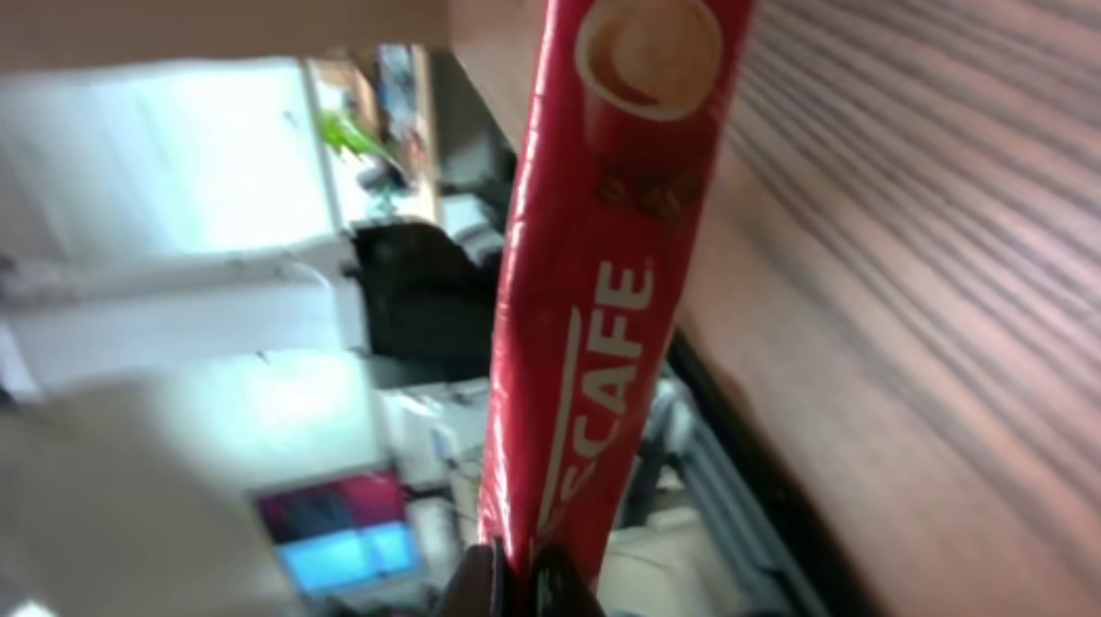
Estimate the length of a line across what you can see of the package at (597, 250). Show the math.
Actual span ≈ 2.3 cm
Edges: (508, 228), (684, 273)
Span in pixels = √((684 - 508)² + (273 - 228)²) = 182 px
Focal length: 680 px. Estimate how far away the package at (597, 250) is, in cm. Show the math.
Distance from the camera = focal length × actual span / span in pixels = 680 × 2.3 / 182 = 8.6 cm
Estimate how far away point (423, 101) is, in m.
1.890
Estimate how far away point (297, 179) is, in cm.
243.7
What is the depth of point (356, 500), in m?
1.561
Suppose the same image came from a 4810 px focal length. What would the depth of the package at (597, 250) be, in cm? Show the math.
Distance from the camera = focal length × actual span / span in pixels = 4810 × 2.3 / 182 = 60.8 cm
